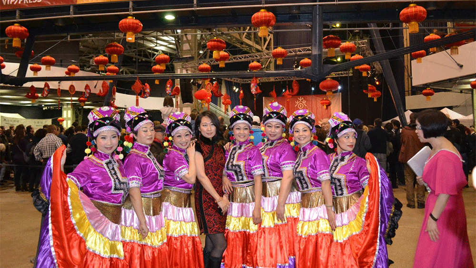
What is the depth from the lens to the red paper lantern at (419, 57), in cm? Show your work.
Edge pixels: (411, 53), (426, 53)
Physical span parallel to the image plane ≈ 32.0 cm
Span in the image = 426 - 411 = 15 px
Focal length ≈ 370 px
Depth = focal length × physical span / span in the image = 370 × 32.0 / 15 = 789.3 cm
